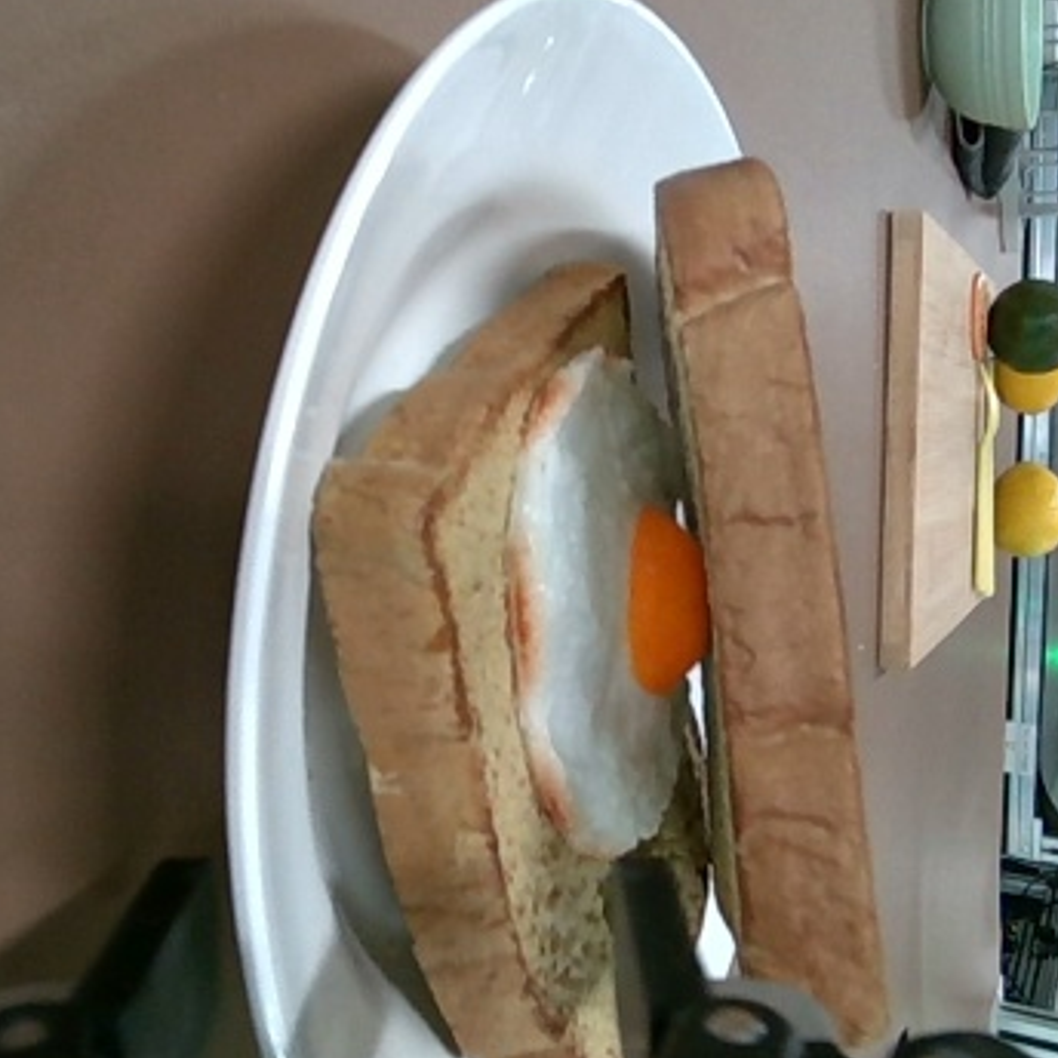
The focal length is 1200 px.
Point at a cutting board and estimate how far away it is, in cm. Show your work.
Position in the image: (933, 392)
Opposite edges: (931, 219), (931, 650)
Apparent span = 650 − 219 = 431 px
True span ≈ 23.8 cm
Distance = focal length × true span / apparent span = 1200 × 23.8 / 431 = 66.3 cm
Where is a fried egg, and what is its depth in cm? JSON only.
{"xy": [607, 573], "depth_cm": 20.1}
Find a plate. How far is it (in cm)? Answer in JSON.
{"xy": [524, 146], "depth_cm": 20.7}
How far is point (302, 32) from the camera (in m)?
0.186
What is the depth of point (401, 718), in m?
0.166
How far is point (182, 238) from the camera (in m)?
0.165
